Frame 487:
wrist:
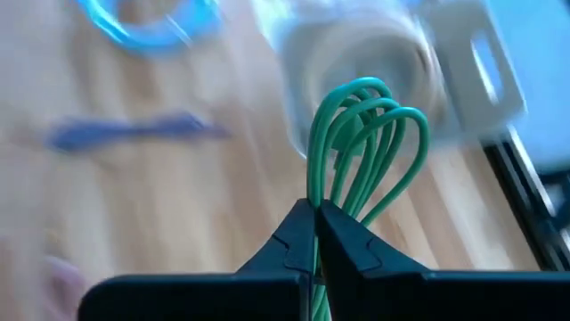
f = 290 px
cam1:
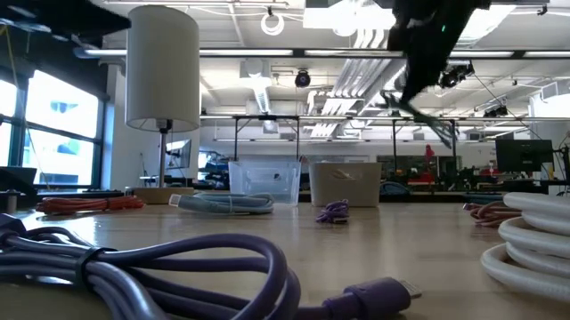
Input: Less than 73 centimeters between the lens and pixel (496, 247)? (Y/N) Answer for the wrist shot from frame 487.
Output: Y.
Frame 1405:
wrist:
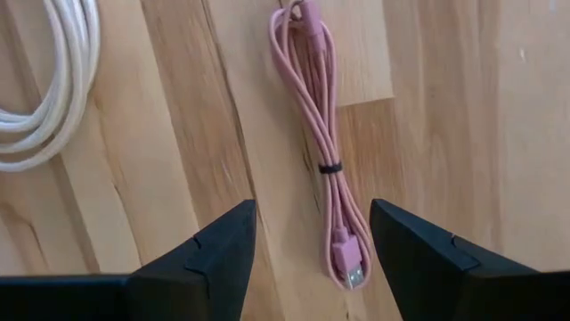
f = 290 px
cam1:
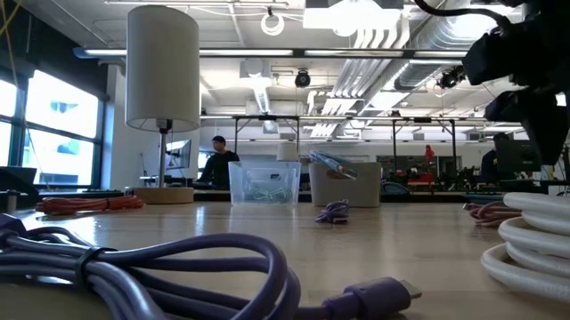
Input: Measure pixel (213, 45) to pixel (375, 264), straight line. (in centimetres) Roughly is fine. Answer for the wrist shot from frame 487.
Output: 35
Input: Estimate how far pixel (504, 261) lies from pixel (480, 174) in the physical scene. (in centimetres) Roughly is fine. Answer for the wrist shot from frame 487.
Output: 9
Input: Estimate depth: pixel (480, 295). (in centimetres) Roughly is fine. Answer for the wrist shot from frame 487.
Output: 4
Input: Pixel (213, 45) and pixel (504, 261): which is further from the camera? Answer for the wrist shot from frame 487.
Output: pixel (213, 45)
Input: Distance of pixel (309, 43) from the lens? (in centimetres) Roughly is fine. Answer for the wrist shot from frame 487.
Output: 25
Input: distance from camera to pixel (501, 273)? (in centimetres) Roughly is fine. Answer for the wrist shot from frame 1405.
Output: 6
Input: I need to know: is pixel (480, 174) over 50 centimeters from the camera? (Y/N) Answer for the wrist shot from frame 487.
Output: N.
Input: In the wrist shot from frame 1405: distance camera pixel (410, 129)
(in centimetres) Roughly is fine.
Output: 16
